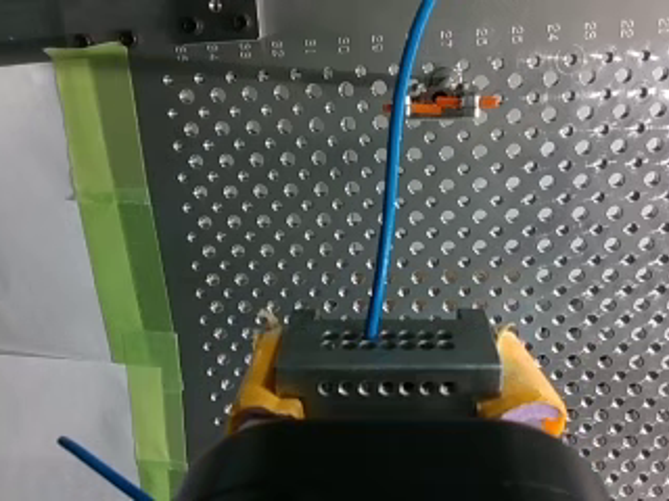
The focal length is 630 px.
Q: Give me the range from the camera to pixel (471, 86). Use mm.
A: Approximately 365 mm.
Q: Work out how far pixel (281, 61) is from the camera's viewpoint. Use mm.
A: Estimated at 384 mm.
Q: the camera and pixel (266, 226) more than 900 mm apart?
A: No.
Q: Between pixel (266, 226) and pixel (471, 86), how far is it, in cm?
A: Best guess: 15.6 cm.
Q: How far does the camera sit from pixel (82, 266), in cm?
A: Depth: 44.8 cm.
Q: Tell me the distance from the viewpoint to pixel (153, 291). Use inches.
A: Around 17.5 in.
